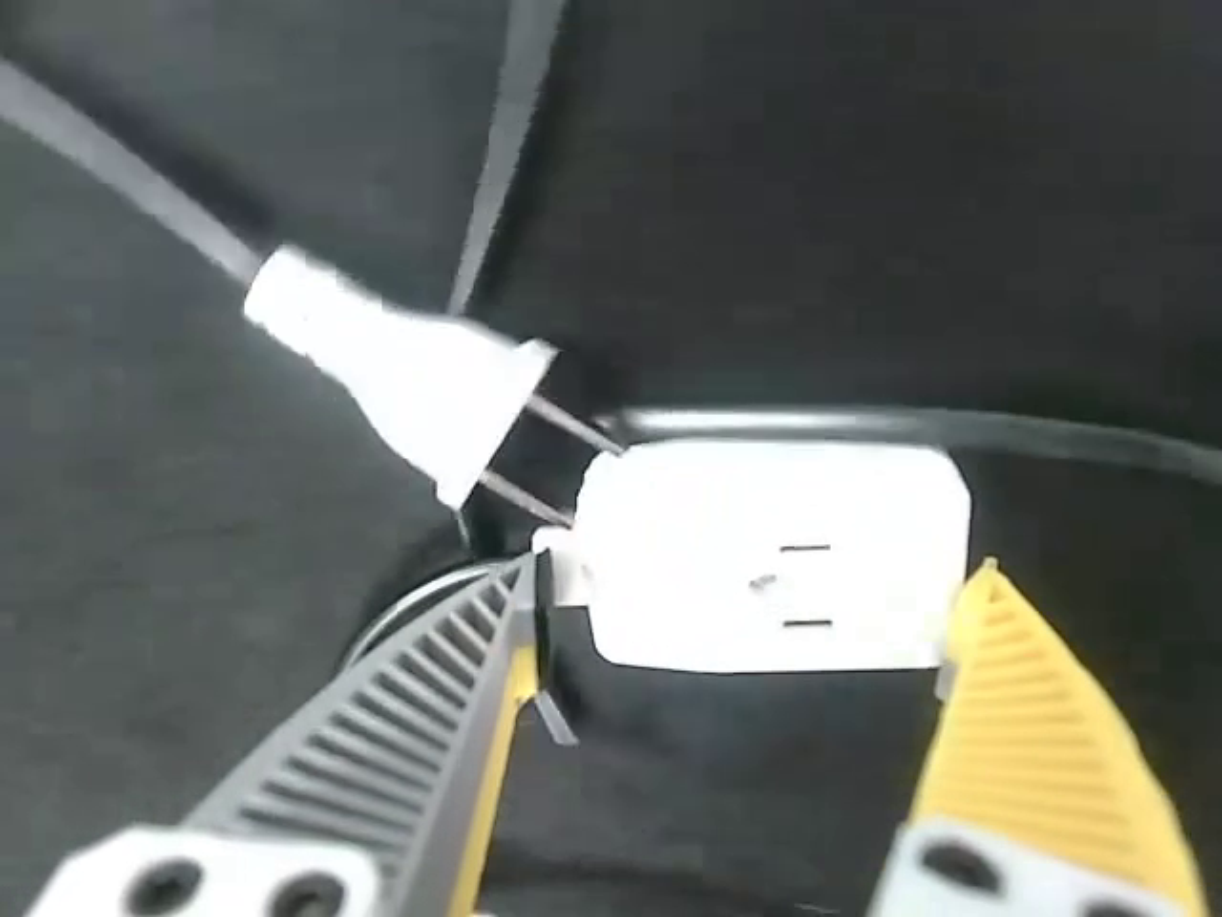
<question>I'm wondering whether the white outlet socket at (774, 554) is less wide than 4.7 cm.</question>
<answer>yes</answer>
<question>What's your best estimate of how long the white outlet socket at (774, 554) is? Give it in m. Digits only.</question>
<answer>0.054</answer>
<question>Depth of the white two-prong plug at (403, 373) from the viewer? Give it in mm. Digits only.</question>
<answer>111</answer>
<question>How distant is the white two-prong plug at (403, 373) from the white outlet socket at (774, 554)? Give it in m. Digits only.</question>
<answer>0.054</answer>
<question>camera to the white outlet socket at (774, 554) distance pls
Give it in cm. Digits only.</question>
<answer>11.5</answer>
